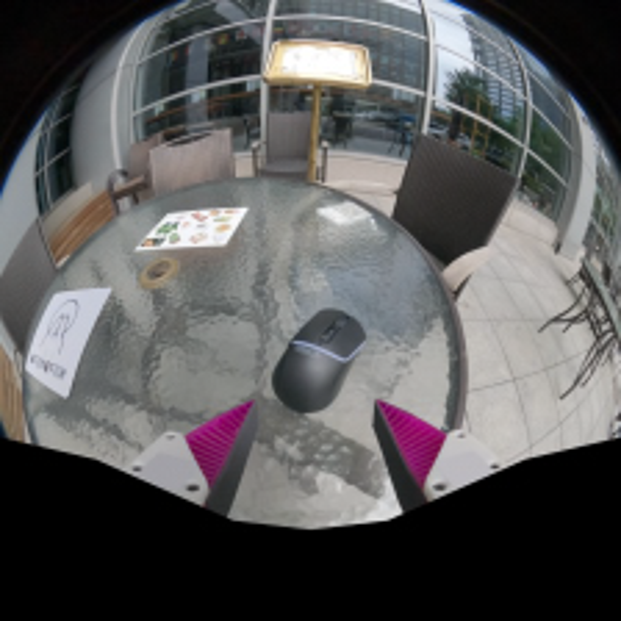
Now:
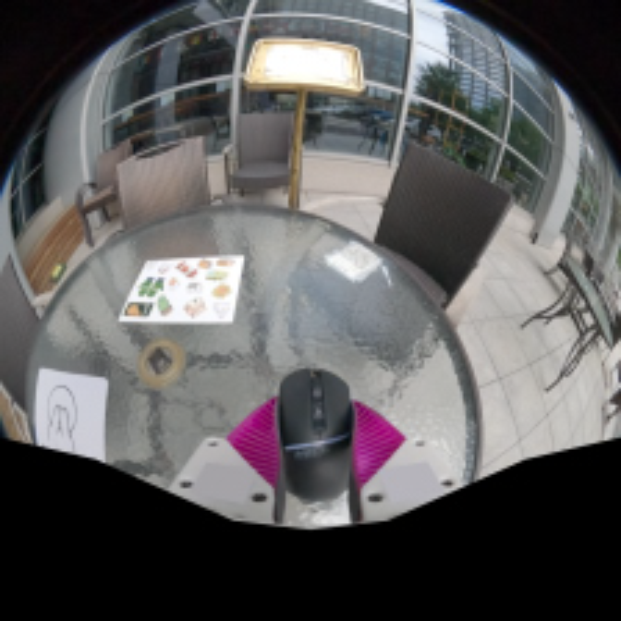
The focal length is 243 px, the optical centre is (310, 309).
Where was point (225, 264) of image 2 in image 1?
[231, 212]
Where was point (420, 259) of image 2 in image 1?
[431, 244]
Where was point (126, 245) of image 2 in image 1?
[150, 209]
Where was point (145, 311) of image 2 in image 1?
[157, 243]
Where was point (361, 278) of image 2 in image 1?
[348, 224]
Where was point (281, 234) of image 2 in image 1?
[284, 195]
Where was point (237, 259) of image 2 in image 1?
[242, 210]
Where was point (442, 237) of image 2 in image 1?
[452, 221]
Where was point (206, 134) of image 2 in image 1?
[237, 132]
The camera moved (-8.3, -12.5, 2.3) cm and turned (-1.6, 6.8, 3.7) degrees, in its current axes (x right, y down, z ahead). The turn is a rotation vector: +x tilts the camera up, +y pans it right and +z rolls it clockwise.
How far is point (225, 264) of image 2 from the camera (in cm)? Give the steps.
Match in image 1: (231, 212)
Lens distortion: too large to triangulate
Depth by eye ≈ 41.7 cm
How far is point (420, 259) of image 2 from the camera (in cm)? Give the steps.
Match in image 1: (431, 244)
Lens distortion: too large to triangulate
Depth by eye ≈ 97.8 cm
